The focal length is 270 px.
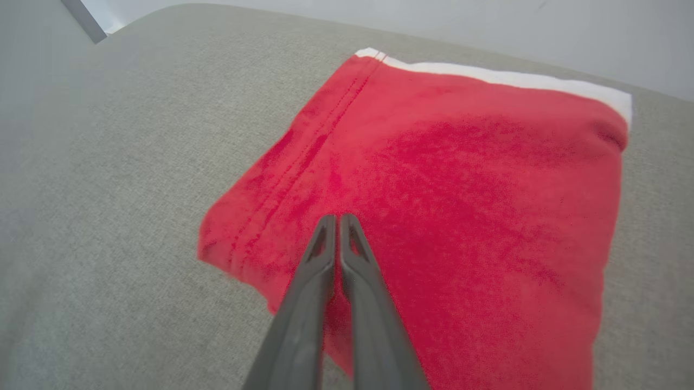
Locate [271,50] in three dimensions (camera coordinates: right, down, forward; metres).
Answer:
(-0.080, -0.173, 0.276)

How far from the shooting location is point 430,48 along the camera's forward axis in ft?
0.856

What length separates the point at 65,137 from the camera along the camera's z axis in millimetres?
243

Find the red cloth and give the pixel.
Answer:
(461, 190)

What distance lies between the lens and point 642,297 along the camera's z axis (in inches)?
4.86

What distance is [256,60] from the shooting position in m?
0.266

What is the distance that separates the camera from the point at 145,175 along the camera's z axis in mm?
201

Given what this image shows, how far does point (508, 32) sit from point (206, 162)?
0.439 meters

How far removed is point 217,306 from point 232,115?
156 mm

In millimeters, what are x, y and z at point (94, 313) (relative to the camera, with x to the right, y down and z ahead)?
(-159, 62, 159)

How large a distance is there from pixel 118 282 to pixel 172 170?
85 millimetres

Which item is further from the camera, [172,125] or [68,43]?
[68,43]

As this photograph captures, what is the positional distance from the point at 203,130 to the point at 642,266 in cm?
30.3

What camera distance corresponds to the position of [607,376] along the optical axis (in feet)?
0.364

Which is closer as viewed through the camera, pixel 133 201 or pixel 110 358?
pixel 110 358

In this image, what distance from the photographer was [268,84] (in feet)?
0.786

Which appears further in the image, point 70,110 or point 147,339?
point 70,110

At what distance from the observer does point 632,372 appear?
0.110 metres
